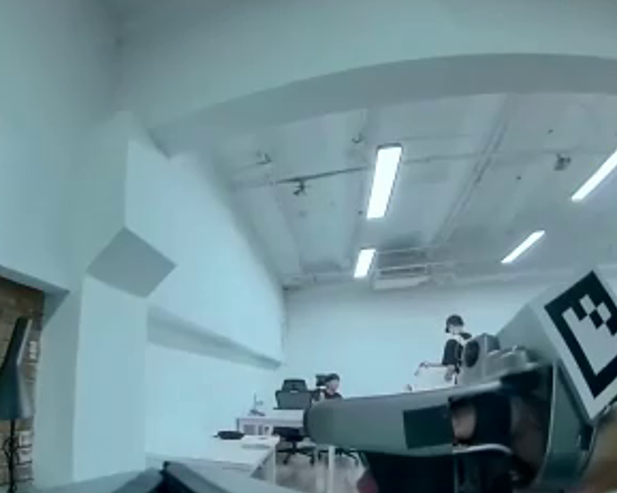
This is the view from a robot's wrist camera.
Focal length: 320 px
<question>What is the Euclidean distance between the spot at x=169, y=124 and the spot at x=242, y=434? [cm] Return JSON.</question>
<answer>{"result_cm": 180.3}</answer>
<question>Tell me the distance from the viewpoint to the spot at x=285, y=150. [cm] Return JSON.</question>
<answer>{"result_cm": 303.8}</answer>
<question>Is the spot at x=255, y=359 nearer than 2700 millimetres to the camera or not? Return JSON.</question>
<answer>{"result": false}</answer>
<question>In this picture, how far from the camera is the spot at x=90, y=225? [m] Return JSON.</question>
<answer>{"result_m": 0.902}</answer>
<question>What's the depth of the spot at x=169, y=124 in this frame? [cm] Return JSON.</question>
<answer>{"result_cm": 121.6}</answer>
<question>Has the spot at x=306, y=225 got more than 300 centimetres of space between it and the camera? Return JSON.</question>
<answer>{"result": true}</answer>
